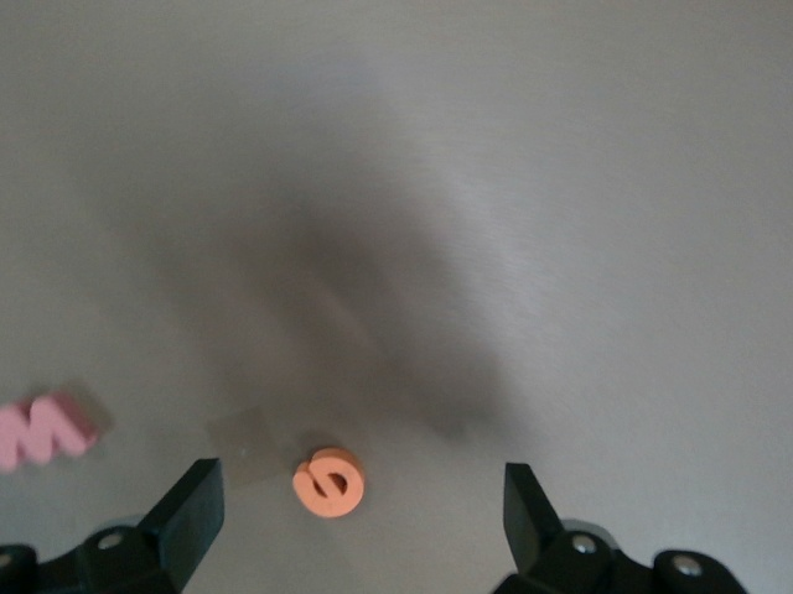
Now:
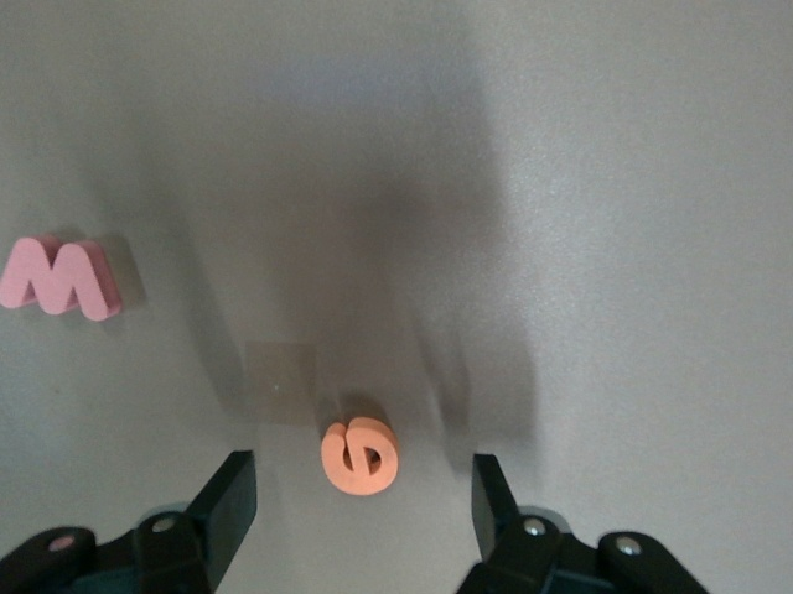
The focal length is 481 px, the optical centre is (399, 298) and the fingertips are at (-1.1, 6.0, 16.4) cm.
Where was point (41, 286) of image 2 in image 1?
[28, 441]
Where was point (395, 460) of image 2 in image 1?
[358, 476]
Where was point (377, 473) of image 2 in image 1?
[347, 492]
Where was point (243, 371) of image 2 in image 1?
[209, 449]
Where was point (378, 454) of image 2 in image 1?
[341, 476]
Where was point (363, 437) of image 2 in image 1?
[323, 466]
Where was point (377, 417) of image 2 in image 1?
[331, 445]
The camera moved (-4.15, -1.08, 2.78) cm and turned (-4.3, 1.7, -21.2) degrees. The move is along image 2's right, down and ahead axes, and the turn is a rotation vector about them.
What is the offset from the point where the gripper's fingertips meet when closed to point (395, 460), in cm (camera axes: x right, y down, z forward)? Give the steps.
Match in image 1: (358, 476)
Lens distortion: small
Corrected for the turn = (358, 476) rotated by (4.3, -1.7, 21.2) degrees = (291, 409)
Disparity in x = 291 - 395 = -104 px
Pixels from centre = 291 - 399 = -108 px
Depth = (focal length · move right - pixels from centre · move ahead) / disparity = (481 · (-4.15) - (-108) · 2.78) / (-104) = (-1996.15 - (-300.24)) / (-104) = -1695.91 / (-104) = 16.3 cm
Right of the camera = (x - centre x) · depth / focal length = (395 - 399) · 16.3 / 481 = -0.1 cm
Down from the camera = (y - centre y) · depth / focal length = (460 - 298) · 16.3 / 481 = 5.5 cm
From the fingertips = (right, down, depth) - fingertips = (-0.1, 5.5, 16.3) - (-1.1, 6.0, 16.4) = (1.0, -0.5, -0.1) cm
Between the fingers? yes
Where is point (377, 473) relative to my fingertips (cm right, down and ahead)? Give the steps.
Match in image 1: (347, 492)
Lens distortion: small
Corrected for the turn = (347, 492) rotated by (4.3, -1.7, 21.2) degrees = (275, 419)
Disparity in x = 275 - 377 = -102 px
Pixels from centre = 275 - 399 = -124 px
Depth = (focal length · move right - pixels from centre · move ahead) / disparity = (481 · (-4.15) - (-124) · 2.78) / (-102) = (-1996.15 - (-344.72)) / (-102) = -1651.43 / (-102) = 16.2 cm
Right of the camera = (x - centre x) · depth / focal length = (377 - 399) · 16.2 / 481 = -0.7 cm
Down from the camera = (y - centre y) · depth / focal length = (473 - 298) · 16.2 / 481 = 5.9 cm
From the fingertips = (right, down, depth) - fingertips = (-0.7, 5.9, 16.2) - (-1.1, 6.0, 16.4) = (0.4, -0.1, -0.2) cm
Between the fingers? yes
